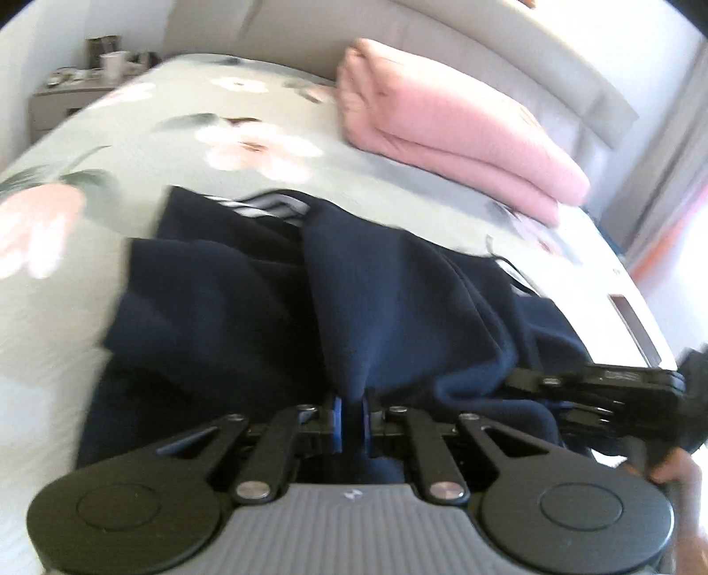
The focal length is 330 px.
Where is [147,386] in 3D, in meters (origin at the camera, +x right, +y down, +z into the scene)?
(-0.125, 0.041, 0.172)

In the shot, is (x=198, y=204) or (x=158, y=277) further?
(x=198, y=204)

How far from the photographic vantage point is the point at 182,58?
67.6cm

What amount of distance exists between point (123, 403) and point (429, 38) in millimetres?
1208

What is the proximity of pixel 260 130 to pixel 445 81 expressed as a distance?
16.59 inches

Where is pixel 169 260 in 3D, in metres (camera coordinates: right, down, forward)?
(-0.124, -0.039, 0.198)

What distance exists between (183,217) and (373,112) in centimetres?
46.8

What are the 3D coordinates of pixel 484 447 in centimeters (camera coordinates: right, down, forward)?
(3.3, 3.3, 7.7)

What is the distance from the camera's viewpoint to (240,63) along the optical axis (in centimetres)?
73.9

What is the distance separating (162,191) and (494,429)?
0.401 m

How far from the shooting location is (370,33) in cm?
76.1

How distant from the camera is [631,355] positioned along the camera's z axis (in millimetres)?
591

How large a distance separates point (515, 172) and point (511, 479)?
2.535 ft

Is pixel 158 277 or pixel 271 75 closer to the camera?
pixel 158 277

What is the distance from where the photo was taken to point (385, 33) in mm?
767

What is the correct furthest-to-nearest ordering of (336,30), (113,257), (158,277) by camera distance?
(336,30)
(113,257)
(158,277)

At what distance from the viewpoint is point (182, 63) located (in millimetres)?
657

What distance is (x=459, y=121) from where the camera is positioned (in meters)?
0.548

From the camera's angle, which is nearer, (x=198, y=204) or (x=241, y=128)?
(x=198, y=204)

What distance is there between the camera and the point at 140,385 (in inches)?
6.74

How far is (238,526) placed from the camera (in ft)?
0.161

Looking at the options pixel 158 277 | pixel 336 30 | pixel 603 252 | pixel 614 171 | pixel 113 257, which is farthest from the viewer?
pixel 614 171

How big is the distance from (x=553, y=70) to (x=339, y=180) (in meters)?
1.166
